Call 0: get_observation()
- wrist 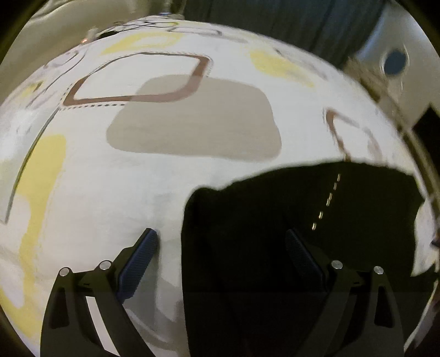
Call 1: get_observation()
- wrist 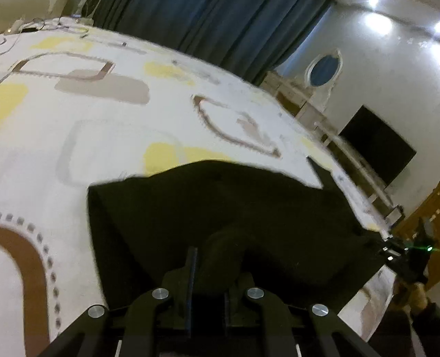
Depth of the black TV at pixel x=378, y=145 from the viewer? 1712 millimetres.
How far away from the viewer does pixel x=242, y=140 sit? 482 millimetres.
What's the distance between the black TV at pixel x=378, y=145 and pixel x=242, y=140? 2030 millimetres.
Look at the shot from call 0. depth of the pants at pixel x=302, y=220 133 millimetres.
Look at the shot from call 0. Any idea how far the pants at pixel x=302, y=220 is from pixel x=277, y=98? 216 millimetres.
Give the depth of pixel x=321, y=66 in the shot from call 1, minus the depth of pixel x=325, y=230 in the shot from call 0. 2502 millimetres.
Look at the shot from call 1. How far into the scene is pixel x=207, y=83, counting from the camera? 813 millimetres.
